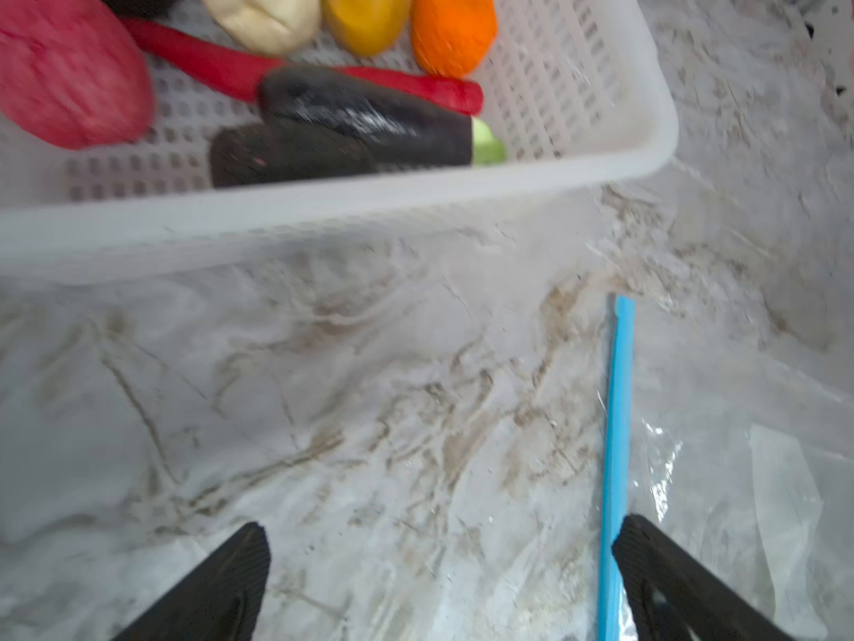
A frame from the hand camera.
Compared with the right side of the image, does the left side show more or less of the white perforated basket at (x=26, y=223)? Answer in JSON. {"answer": "more"}
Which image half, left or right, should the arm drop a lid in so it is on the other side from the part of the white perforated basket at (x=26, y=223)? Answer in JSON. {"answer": "right"}
